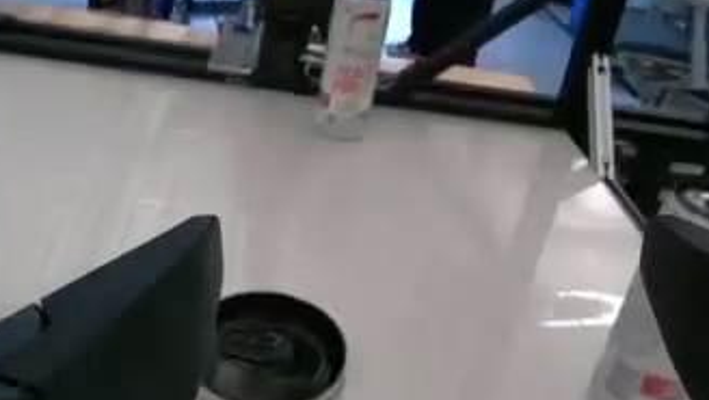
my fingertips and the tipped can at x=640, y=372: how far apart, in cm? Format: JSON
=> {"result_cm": 39.2}
